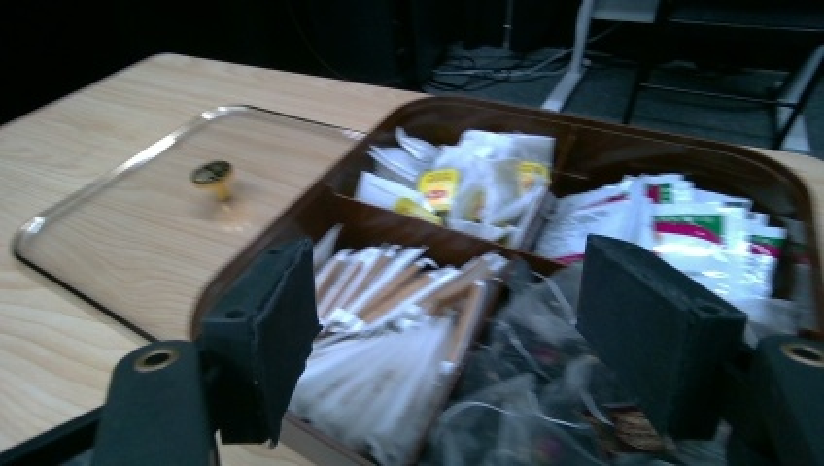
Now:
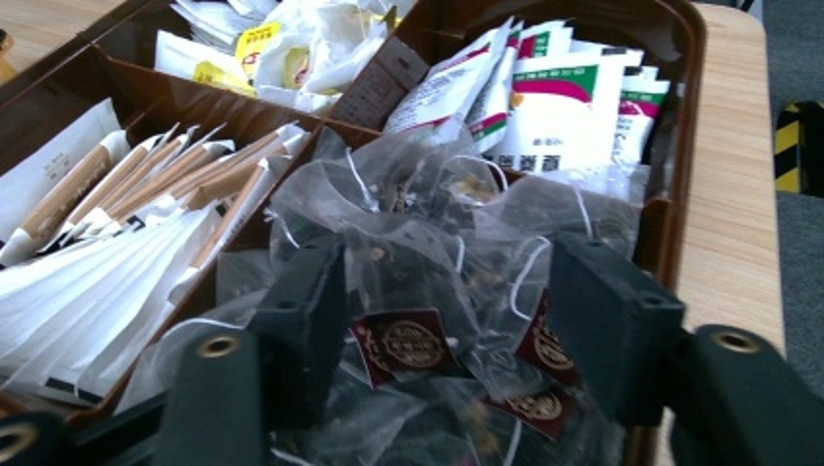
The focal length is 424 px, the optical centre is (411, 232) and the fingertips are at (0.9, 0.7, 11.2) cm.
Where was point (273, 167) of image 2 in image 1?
[488, 287]
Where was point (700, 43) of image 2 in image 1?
[808, 202]
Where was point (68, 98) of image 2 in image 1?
[303, 221]
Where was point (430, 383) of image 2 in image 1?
out of view
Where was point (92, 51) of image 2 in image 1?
[324, 189]
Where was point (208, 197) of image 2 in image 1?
[441, 306]
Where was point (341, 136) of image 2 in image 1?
[529, 264]
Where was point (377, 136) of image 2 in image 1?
[562, 266]
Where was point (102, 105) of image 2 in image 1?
[334, 229]
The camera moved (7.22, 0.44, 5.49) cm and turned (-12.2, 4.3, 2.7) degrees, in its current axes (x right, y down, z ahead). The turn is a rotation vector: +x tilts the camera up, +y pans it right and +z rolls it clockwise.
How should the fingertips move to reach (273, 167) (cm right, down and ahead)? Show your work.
Match in image 1: (488, 287)
Lens distortion: small
Without the rotation = (488, 287) rotated by (12.2, -4.3, -2.7) degrees = (456, 193)
Disparity in x = 456 - 273 = 183 px
Pixels from centre = 456 - 411 = 45 px
Depth = (focal length * move right - pixels from centre * move ahead) / disparity = (424 * 7.22 - 45 * 5.49) / 183 = (3061.28 - 247.05) / 183 = 2814.23 / 183 = 15.4 cm
Right of the camera = (x - centre x) * depth / focal length = (273 - 411) * 15.4 / 424 = -5.0 cm
Down from the camera = (y - centre y) * depth / focal length = (167 - 232) * 15.4 / 424 = -2.4 cm
Offset = (right, down, depth) - fingertips = (-5.0, -2.4, 15.4) - (0.9, 0.7, 11.2) = (-5.9, -3.1, 4.2) cm
Between the fingers? no
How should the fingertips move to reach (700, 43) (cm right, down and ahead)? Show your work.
Match in image 1: (808, 202)
Lens distortion: small
Without the rotation = (808, 202) rotated by (12.2, -4.3, -2.7) degrees = (763, 96)
Disparity in x = 763 - 700 = 63 px
Pixels from centre = 763 - 411 = 352 px
Depth = (focal length * move right - pixels from centre * move ahead) / disparity = (424 * 7.22 - 352 * 5.49) / 63 = (3061.28 - 1932.48) / 63 = 1128.8 / 63 = 17.9 cm
Right of the camera ≈ 12.4 cm
Down from the camera ≈ -8.1 cm
Offset = (right, down, depth) - fingertips = (12.4, -8.1, 17.9) - (0.9, 0.7, 11.2) = (11.5, -8.8, 6.7) cm
Between the fingers? no
